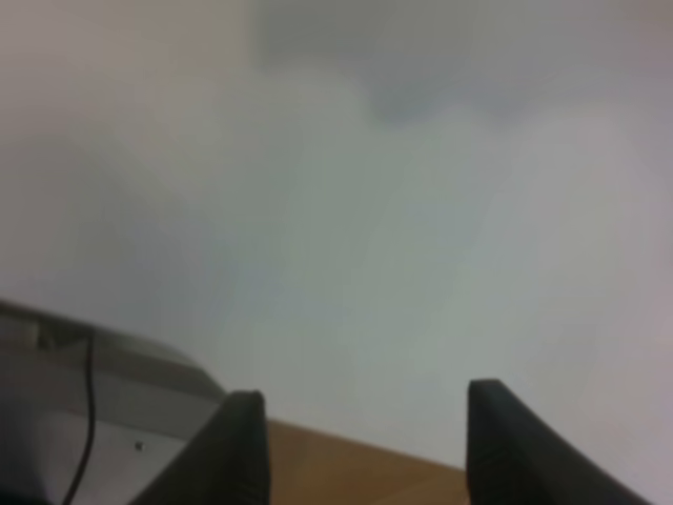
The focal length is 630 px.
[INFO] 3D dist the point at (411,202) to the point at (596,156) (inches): 3.2
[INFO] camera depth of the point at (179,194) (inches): 10.5
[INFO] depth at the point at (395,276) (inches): 11.4
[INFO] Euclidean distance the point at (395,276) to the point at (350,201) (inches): 1.7
